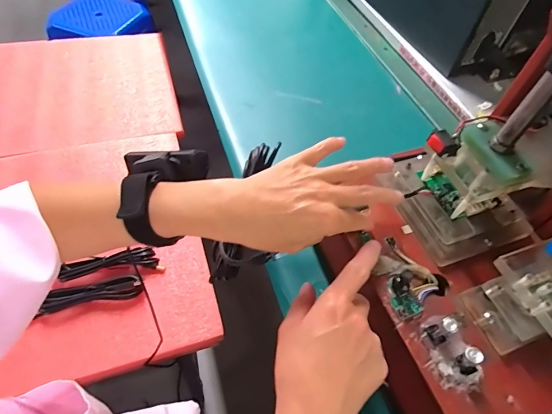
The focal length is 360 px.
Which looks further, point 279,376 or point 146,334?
point 146,334

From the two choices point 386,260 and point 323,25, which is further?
point 323,25

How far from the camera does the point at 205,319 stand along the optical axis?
549mm

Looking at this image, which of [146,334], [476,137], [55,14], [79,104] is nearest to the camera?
[476,137]

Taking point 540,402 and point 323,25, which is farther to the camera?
point 323,25

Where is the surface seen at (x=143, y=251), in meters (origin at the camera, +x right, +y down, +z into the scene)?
(-0.211, 0.071, 0.583)

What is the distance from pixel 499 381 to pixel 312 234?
6.68 inches

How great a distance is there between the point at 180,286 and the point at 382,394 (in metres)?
0.356

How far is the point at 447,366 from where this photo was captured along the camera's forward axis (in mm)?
265

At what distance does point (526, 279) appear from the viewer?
0.272m

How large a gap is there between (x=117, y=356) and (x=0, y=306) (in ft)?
1.031

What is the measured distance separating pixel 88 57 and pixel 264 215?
40.18 inches

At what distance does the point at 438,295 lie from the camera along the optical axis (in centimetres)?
30.3

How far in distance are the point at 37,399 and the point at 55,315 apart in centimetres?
30.9

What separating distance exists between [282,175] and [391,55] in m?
0.497

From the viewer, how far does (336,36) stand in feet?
2.192

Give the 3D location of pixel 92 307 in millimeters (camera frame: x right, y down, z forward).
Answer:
(-271, 148, 542)

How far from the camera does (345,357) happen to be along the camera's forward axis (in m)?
0.238

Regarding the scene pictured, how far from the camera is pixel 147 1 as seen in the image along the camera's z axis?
7.406 feet

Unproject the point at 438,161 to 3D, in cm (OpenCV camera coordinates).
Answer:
(14.3, -4.0, 32.0)

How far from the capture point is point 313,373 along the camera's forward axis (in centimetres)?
23.3

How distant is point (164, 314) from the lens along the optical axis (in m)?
0.551

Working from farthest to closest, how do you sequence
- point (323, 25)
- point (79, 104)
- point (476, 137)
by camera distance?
point (79, 104) > point (323, 25) > point (476, 137)
